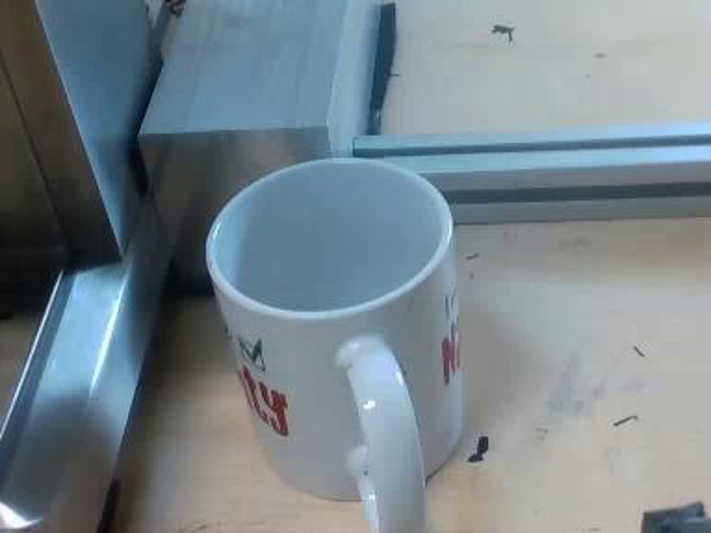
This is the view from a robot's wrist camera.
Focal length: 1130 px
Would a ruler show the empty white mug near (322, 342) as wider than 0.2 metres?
no
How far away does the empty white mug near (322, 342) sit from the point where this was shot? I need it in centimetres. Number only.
34.8
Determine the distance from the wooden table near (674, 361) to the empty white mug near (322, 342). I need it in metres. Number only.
0.164
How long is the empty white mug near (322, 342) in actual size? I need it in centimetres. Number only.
11.9
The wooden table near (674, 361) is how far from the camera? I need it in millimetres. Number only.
442
